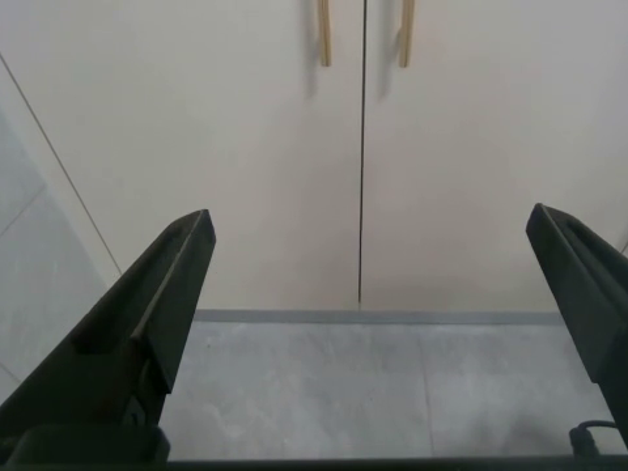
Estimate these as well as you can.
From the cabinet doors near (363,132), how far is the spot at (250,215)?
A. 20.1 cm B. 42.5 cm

A.

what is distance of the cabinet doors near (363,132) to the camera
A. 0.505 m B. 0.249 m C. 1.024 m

A.

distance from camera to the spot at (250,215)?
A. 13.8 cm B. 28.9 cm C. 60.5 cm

C.

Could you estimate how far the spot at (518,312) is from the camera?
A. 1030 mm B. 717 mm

B.

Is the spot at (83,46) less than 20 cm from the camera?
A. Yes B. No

B.

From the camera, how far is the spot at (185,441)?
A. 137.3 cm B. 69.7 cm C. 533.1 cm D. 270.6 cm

B.

